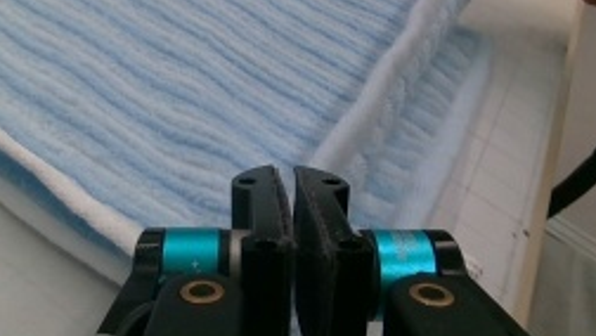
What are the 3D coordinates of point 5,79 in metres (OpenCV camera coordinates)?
(-0.100, -0.031, 0.166)

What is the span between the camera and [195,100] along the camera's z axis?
19.2cm

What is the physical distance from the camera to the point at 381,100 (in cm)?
23.2

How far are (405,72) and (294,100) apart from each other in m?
0.07

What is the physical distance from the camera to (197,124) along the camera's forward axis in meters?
0.18

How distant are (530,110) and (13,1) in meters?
0.26

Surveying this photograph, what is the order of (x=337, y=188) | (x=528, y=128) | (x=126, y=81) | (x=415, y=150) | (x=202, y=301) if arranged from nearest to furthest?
(x=202, y=301) → (x=337, y=188) → (x=126, y=81) → (x=415, y=150) → (x=528, y=128)

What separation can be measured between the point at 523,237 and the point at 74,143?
0.563ft

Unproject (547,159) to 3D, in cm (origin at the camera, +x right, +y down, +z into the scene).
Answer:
(11.7, -0.4, 26.0)

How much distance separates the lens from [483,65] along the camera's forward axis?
30.6 centimetres

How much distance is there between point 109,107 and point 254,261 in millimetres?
119

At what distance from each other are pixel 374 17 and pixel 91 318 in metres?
0.22

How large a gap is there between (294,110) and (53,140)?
0.311 feet

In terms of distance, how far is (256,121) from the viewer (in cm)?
19.7

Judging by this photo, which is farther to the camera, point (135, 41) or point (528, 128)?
point (528, 128)

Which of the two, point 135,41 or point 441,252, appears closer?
point 441,252

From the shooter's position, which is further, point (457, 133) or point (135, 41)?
point (457, 133)

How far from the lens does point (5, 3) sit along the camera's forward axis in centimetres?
19.2

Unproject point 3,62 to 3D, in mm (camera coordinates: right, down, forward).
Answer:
(-104, -37, 171)

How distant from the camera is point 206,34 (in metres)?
0.22

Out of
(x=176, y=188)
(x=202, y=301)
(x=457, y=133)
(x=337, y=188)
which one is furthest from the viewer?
(x=457, y=133)

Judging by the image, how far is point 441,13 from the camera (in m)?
0.29

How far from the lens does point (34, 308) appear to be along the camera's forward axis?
119mm
